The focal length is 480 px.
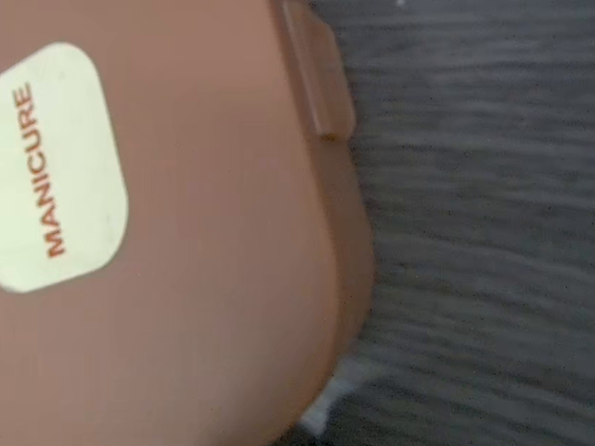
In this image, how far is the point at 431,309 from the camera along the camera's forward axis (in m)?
0.091

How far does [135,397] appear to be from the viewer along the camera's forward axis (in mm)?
83

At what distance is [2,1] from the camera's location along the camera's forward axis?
0.288 ft

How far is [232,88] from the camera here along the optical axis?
0.072 metres

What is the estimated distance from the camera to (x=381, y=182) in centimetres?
9.2

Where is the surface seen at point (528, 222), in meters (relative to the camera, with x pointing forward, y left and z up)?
(0.084, -0.039, 0.000)

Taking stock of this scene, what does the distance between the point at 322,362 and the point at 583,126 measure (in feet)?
0.179

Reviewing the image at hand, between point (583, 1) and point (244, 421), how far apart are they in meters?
0.082

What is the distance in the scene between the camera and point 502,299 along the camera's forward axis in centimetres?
8.6

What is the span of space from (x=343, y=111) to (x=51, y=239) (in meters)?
0.057

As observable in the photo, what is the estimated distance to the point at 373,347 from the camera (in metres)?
0.096

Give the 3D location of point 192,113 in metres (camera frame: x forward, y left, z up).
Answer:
(0.074, 0.017, 0.016)

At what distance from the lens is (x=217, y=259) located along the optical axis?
0.248 ft

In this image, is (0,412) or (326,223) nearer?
(326,223)

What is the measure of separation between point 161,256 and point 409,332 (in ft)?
0.156

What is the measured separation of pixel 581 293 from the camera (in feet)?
0.268

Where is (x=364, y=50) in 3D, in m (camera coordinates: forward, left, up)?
(0.090, -0.012, 0.031)

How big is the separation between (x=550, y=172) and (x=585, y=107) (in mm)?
11
